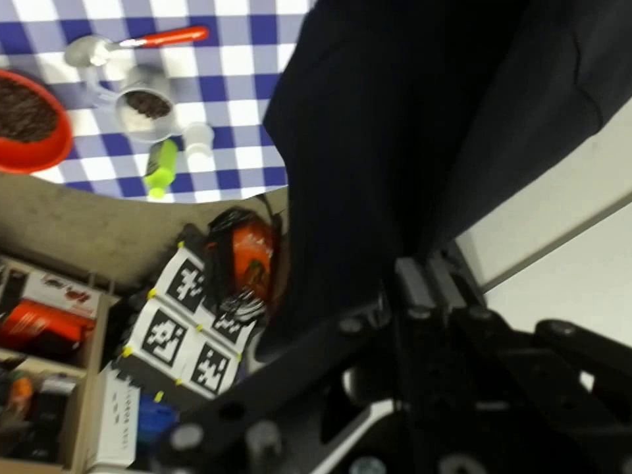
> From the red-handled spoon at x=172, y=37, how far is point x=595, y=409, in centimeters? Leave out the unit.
70.6
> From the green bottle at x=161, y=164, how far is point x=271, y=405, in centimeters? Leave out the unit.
71.5
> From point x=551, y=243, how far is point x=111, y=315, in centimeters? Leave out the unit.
179.9
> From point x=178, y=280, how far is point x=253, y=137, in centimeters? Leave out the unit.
136.0
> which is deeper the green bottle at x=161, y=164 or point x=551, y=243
point x=551, y=243
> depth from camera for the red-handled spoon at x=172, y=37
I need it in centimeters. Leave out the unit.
67.2
